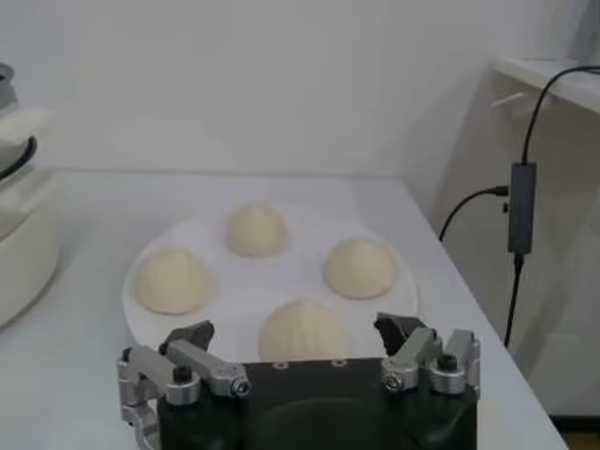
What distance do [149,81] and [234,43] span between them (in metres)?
0.152

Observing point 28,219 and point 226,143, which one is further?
point 226,143

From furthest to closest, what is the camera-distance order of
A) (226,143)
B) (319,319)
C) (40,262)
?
1. (226,143)
2. (40,262)
3. (319,319)

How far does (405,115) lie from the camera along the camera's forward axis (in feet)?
2.342

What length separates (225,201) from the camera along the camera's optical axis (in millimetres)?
660

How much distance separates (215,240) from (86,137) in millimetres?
351

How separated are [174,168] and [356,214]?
0.345m

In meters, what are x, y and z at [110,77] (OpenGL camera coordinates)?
(-0.309, 0.240, -0.639)

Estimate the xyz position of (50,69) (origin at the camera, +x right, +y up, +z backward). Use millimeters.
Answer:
(-402, 251, -624)

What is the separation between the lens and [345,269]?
1.530 ft

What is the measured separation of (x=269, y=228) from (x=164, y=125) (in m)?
0.298

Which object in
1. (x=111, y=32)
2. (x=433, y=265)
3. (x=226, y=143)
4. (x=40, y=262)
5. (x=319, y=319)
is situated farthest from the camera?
(x=226, y=143)

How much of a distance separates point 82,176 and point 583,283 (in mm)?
851

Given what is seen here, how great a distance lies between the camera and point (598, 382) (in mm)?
786

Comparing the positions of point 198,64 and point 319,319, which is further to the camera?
point 198,64

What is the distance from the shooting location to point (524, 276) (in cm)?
76.7

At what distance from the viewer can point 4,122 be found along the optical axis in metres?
0.341

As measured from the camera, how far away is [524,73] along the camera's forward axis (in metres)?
0.572

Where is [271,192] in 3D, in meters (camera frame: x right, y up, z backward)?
(-0.050, 0.056, -0.698)

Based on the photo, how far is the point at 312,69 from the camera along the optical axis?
2.158ft

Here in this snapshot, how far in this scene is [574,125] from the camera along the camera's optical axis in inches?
24.30

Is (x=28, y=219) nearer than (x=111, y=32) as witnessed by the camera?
Yes

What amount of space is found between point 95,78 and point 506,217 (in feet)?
2.462
